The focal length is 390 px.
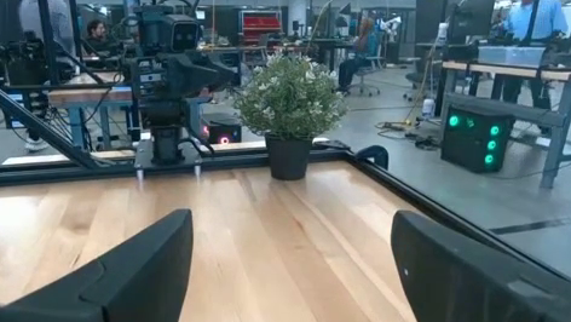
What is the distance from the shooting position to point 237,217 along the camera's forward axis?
0.571 meters

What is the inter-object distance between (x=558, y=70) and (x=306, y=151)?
8.996ft

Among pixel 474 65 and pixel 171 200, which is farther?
pixel 474 65

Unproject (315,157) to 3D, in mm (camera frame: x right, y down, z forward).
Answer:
(59, -6, 829)

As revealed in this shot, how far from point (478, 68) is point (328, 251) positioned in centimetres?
329.7

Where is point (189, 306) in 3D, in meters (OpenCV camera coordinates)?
(-0.095, 0.143, 0.376)

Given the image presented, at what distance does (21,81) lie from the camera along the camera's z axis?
75.82 inches

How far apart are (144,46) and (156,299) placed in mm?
588

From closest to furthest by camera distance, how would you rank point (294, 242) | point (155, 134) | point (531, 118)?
point (294, 242), point (155, 134), point (531, 118)

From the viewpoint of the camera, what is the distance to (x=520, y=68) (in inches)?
116.18

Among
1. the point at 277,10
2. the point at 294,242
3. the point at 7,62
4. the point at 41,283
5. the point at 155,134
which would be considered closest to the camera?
the point at 41,283

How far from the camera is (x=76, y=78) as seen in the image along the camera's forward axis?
2.189 meters

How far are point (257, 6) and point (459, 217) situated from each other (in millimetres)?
4341

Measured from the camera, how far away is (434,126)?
14.225 feet

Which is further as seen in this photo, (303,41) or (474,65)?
(303,41)

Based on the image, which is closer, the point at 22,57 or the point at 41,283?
the point at 41,283

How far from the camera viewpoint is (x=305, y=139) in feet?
2.256

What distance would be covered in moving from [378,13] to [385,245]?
473.4 centimetres

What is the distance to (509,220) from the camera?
2715mm

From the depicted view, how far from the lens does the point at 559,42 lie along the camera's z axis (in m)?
3.144

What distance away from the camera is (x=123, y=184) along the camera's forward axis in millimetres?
683

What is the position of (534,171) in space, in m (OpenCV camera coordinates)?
(2.168, 0.094, 3.630)

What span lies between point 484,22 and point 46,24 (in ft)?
11.129
